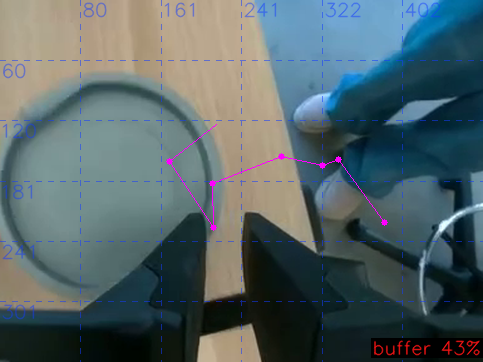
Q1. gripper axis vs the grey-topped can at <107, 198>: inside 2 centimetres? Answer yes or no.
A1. No.

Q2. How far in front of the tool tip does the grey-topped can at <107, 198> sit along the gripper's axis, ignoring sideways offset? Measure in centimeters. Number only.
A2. 5.3

